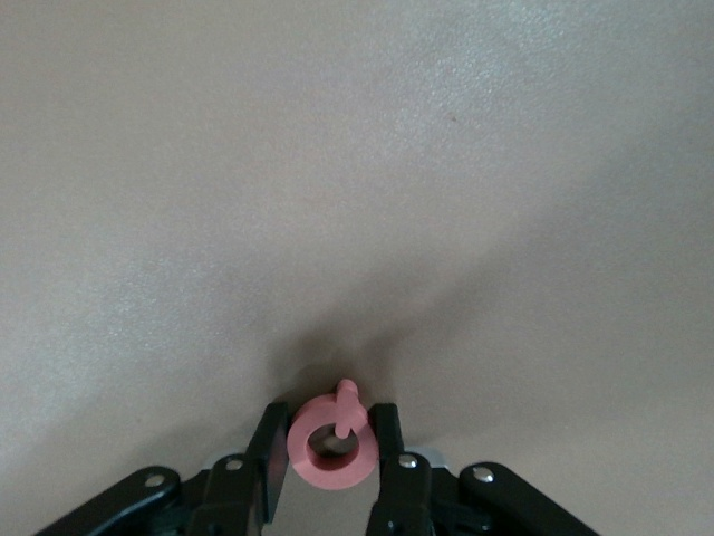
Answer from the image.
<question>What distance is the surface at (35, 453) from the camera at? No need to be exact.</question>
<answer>164 mm</answer>
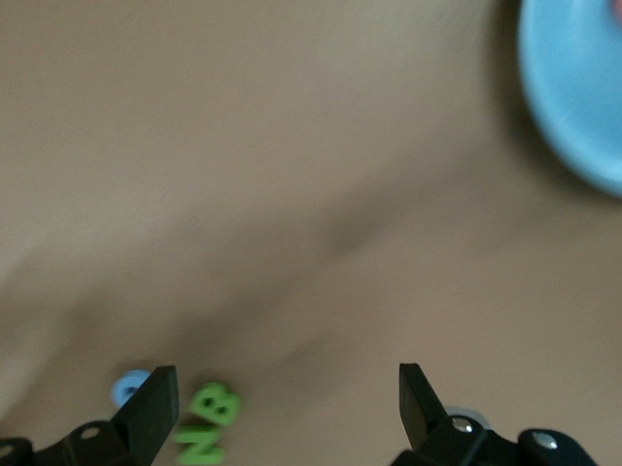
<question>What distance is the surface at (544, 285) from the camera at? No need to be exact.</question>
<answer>249 mm</answer>
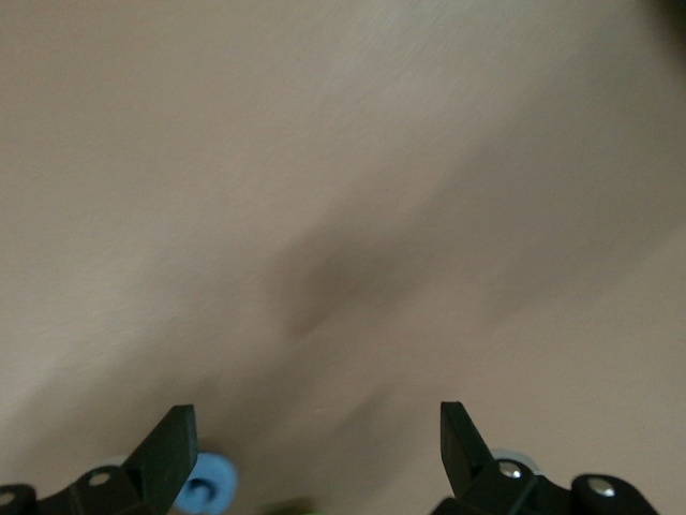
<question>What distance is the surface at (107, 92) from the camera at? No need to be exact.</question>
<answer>182 mm</answer>
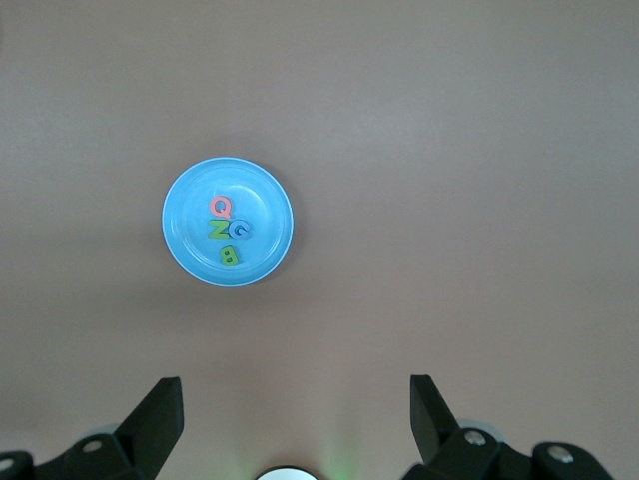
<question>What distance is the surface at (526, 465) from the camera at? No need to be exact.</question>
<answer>99 mm</answer>
